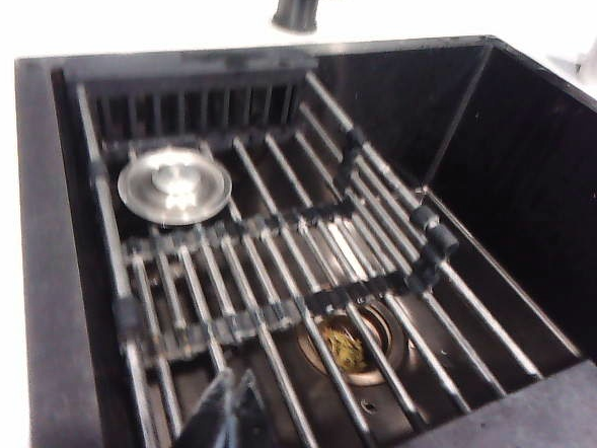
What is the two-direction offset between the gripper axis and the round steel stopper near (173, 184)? Left by 7.6 centimeters, down by 7.7 centimeters
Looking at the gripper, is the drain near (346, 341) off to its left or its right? Right
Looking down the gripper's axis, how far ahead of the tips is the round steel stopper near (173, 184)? 25.1 centimeters
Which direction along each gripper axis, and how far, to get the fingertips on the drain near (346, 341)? Right by 7.3 centimeters, down by 27.4 centimeters, forward by 28.5 centimeters
